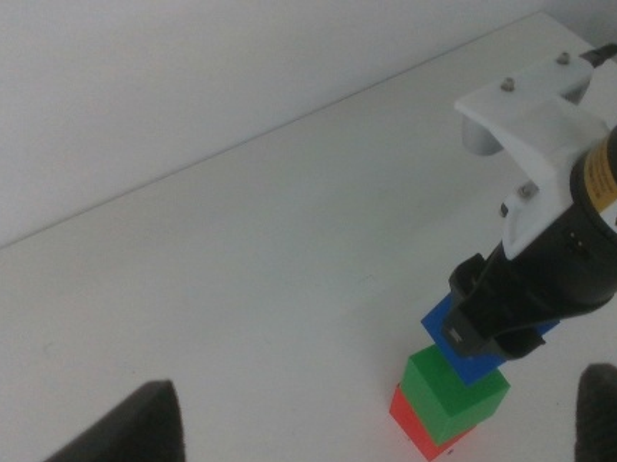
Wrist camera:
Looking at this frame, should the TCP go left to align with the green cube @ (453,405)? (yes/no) No
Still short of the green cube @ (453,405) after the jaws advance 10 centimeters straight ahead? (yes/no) Yes
